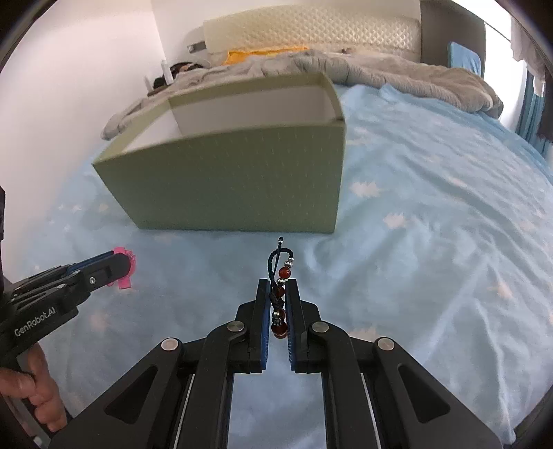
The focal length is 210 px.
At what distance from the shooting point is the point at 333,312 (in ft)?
0.473

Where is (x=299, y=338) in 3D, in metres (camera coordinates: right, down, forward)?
(0.009, 0.041, 0.073)

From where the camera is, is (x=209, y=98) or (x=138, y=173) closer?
(x=138, y=173)

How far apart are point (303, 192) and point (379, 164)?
160 mm

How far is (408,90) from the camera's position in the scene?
0.436 metres

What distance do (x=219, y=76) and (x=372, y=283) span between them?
0.829 meters

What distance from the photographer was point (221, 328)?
76 mm

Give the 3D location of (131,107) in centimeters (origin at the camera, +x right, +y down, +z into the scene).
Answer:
(-60.0, -51.5, 62.9)

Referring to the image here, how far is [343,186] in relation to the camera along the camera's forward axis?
22.7cm

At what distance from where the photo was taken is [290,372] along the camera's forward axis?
0.118m

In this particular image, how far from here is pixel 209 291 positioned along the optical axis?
0.165 m

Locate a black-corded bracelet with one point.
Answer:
(282, 276)

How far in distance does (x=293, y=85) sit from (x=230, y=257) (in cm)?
22.2

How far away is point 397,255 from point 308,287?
8.4 centimetres

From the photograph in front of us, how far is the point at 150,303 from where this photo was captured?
16.0cm

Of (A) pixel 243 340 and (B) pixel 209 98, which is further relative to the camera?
(B) pixel 209 98

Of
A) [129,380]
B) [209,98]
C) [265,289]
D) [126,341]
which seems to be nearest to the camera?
[129,380]

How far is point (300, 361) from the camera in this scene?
6.4 centimetres
